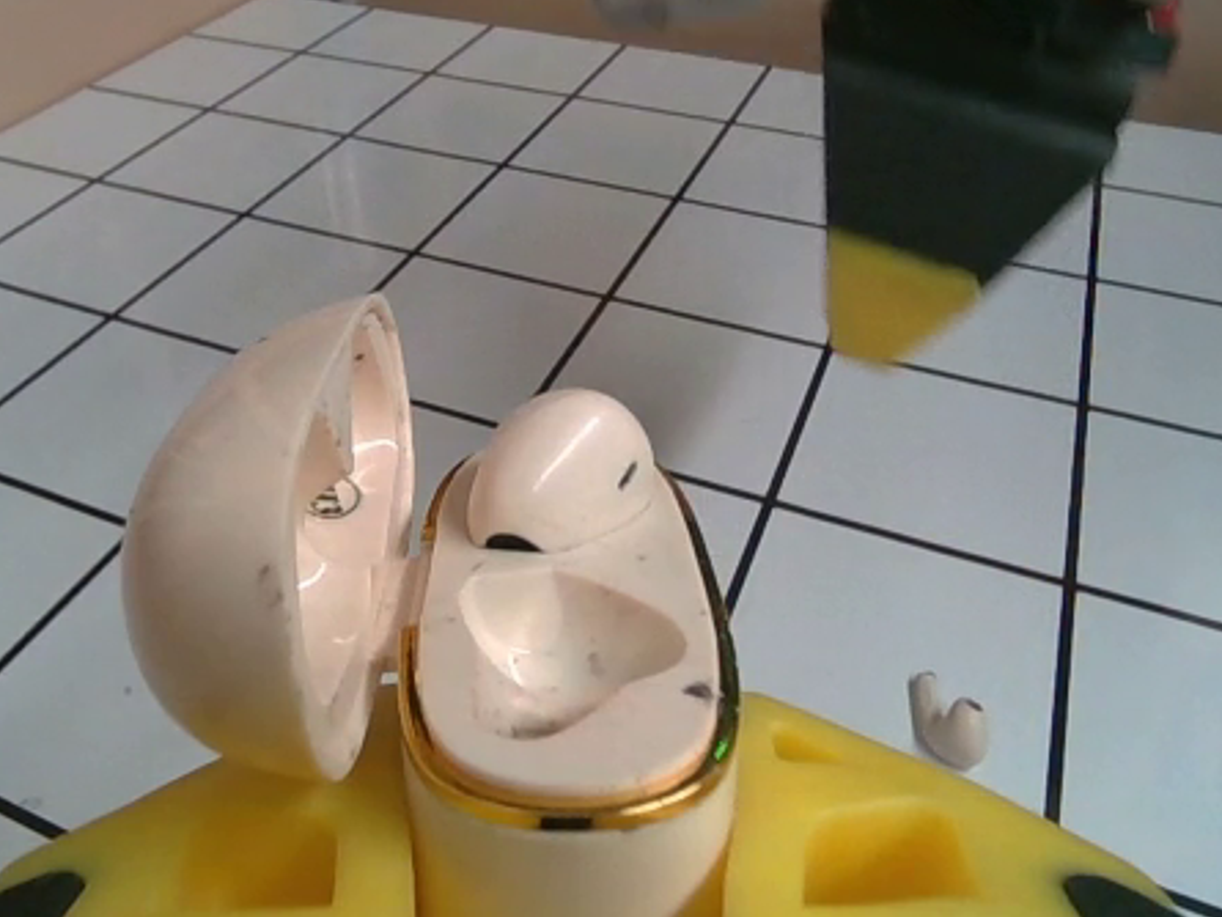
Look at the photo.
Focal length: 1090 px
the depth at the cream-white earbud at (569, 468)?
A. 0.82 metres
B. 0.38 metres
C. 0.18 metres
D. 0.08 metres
D
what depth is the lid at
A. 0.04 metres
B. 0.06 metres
B
